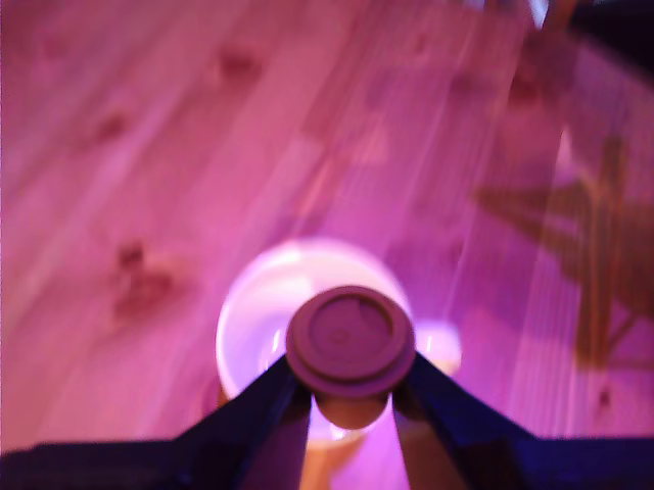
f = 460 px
- How far away does the dark capsule at (349, 340) sit from the point where this was shot, in mm?
= 93
- How far away does point (196, 272) sit from the point where this was shot, in mm?
= 290
- How far away does point (27, 175) sit from the point where this was shot, in mm?
= 316
